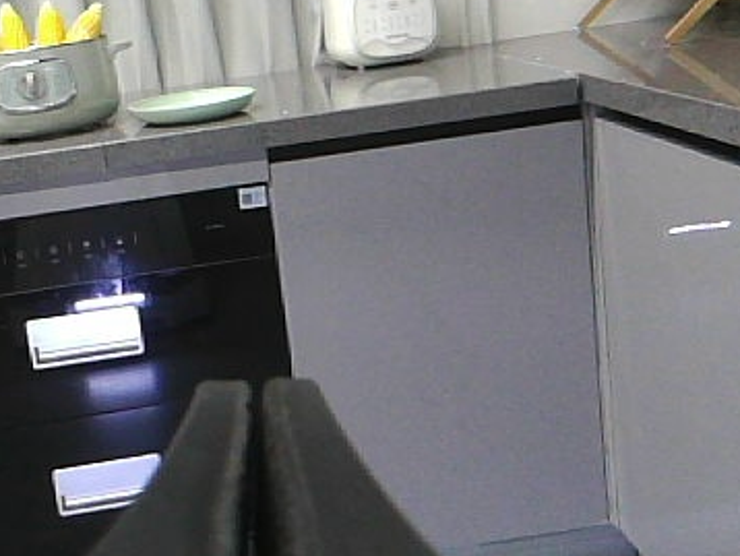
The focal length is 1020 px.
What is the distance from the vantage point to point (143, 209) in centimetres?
143.3

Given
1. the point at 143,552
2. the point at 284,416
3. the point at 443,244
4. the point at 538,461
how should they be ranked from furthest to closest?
1. the point at 538,461
2. the point at 443,244
3. the point at 284,416
4. the point at 143,552

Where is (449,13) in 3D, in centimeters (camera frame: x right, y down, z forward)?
(15.8, -52.7, 204.5)

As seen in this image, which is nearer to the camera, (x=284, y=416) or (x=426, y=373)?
(x=284, y=416)

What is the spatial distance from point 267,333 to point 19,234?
388 millimetres

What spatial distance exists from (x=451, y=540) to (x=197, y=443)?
1.63 metres

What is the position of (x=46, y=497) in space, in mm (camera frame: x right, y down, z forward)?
(-487, 332, 1531)

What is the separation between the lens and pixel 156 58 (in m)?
1.98

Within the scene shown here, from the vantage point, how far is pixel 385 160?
4.833 ft

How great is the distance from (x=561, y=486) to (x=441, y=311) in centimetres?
35.6

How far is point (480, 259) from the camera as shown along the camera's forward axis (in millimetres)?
1544

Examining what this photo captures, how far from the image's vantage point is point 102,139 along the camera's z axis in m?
1.43

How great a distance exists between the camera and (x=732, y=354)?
47.30 inches

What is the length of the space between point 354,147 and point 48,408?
591 millimetres

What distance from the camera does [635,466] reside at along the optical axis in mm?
1563

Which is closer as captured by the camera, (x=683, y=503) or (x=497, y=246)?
(x=683, y=503)

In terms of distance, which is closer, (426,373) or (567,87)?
(567,87)

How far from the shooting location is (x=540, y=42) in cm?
193.4

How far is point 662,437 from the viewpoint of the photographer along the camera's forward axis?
1.44 metres

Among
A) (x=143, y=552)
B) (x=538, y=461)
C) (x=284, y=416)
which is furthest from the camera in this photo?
(x=538, y=461)

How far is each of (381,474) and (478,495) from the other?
159 millimetres

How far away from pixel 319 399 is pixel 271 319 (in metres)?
1.41

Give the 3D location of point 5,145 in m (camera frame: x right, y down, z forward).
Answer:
(-0.539, -0.193, 1.461)
